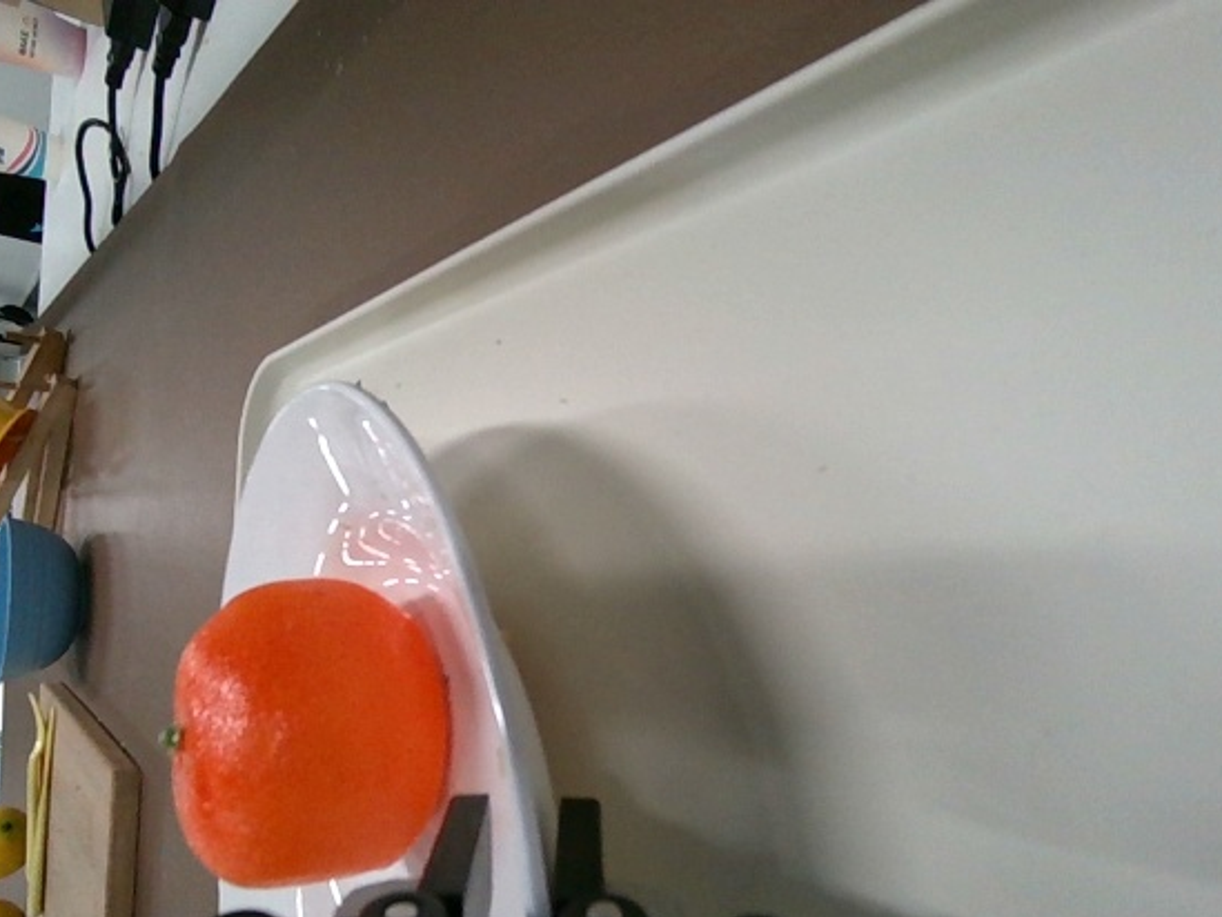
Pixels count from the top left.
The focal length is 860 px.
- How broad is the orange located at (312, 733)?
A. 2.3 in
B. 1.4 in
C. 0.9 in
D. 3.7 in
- A.
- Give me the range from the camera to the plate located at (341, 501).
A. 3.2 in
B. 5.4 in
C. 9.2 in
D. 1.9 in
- C.
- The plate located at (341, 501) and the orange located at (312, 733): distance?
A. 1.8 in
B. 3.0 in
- B.
